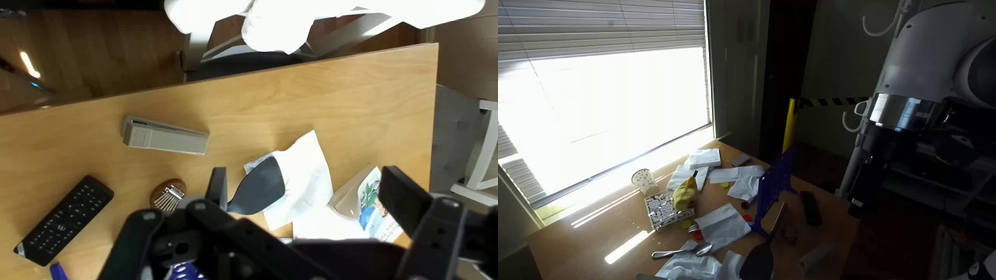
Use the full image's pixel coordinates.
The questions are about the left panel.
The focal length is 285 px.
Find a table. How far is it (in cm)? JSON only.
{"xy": [256, 107], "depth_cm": 52.1}
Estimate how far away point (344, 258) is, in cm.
8.8
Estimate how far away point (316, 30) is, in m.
1.320
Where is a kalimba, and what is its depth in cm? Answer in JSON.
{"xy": [169, 195], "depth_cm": 49.7}
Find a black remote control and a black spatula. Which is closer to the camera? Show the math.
Black remote control: pixel (64, 220), depth ~ 45.0 cm
Black spatula: pixel (261, 188), depth ~ 55.0 cm
Compare the depths: 45.0 < 55.0
Answer: black remote control
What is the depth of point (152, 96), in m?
0.464
